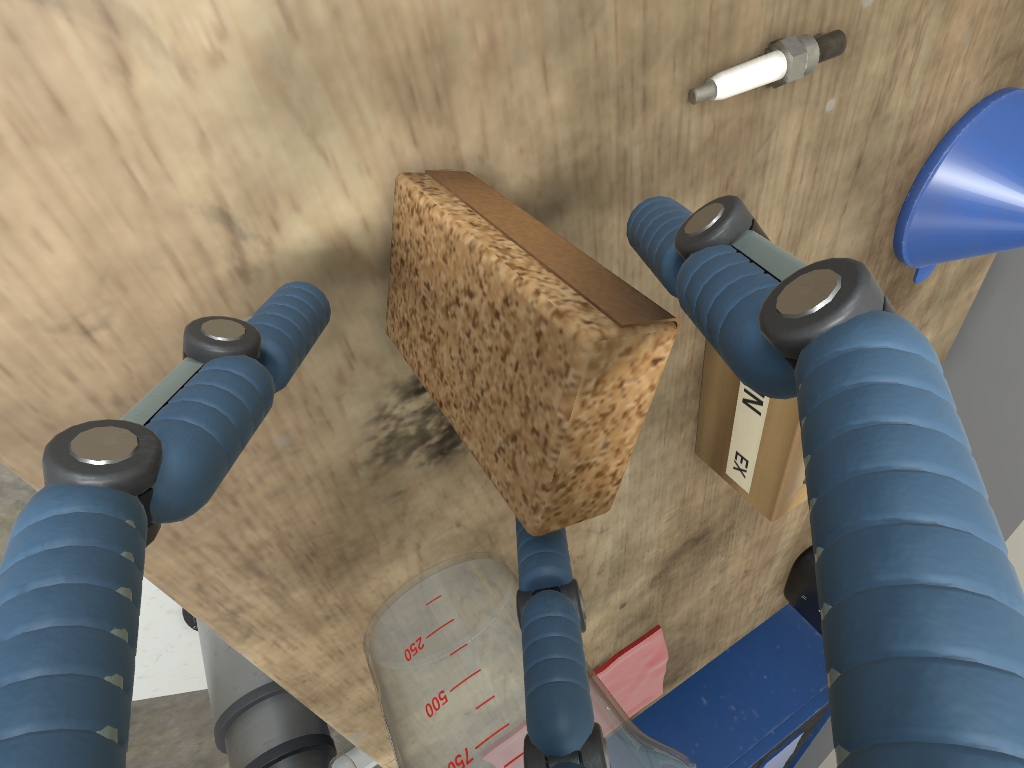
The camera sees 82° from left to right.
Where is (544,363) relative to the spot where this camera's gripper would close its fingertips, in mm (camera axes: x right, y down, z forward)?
(11, -1, -33)

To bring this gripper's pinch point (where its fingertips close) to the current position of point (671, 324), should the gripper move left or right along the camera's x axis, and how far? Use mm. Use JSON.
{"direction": "right", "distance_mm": 40}

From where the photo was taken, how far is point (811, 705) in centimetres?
93.4

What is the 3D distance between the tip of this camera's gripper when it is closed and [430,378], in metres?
0.035

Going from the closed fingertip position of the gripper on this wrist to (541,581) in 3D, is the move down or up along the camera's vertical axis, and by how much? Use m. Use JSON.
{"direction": "down", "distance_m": 0.060}

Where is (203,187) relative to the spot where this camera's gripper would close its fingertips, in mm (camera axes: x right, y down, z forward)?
(-84, -52, 1)

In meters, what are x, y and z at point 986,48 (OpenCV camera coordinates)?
(0.257, -0.182, 0.319)

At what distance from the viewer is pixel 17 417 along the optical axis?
0.178 meters

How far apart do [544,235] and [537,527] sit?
7.9 cm

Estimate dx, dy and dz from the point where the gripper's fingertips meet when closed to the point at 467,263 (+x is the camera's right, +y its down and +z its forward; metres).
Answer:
(-0.008, -0.029, -0.008)

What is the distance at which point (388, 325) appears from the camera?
0.220 metres

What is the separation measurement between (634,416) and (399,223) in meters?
0.104

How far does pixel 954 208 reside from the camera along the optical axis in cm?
35.4

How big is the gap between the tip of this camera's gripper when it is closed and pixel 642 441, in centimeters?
22.4

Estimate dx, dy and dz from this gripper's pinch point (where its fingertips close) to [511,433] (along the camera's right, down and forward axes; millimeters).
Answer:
(3, 17, -14)

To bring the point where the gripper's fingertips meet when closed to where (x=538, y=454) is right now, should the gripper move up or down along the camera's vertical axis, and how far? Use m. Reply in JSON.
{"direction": "down", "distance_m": 0.021}

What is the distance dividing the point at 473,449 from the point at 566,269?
60 mm

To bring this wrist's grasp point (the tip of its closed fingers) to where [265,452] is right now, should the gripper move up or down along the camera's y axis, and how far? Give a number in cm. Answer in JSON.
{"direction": "down", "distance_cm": 3.1}

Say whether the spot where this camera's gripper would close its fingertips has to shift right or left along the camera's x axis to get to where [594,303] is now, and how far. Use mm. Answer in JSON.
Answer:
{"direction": "right", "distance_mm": 22}

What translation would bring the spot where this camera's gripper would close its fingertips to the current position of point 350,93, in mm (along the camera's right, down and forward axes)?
(-44, -82, 7)
